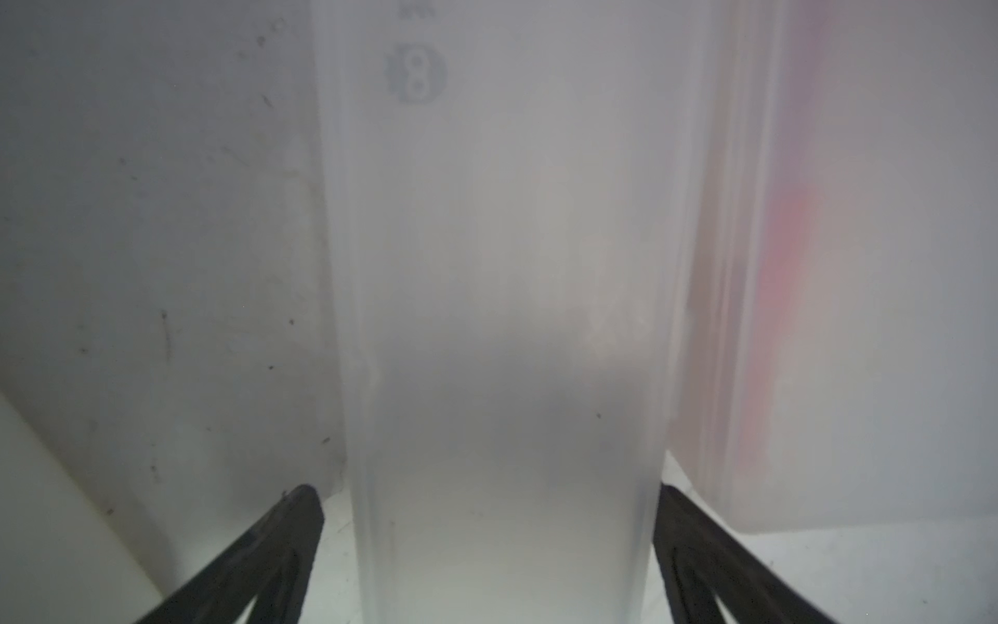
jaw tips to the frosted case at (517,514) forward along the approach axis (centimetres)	0.5
